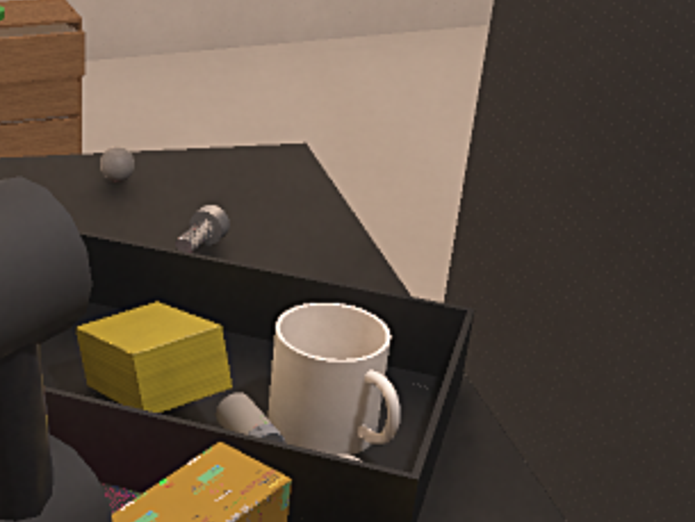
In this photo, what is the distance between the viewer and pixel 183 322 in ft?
3.636

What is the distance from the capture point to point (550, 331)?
5.173 ft

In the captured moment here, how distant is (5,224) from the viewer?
0.631 meters

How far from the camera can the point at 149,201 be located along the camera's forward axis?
4.902ft

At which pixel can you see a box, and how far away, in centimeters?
(153, 356), 105.5 centimeters

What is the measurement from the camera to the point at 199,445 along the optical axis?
1.004 metres

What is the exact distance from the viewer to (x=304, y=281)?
121.7 cm

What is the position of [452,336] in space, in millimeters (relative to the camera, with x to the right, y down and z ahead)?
(90, 66, 1208)

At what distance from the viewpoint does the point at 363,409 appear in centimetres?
109.3

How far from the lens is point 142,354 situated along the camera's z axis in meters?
1.050
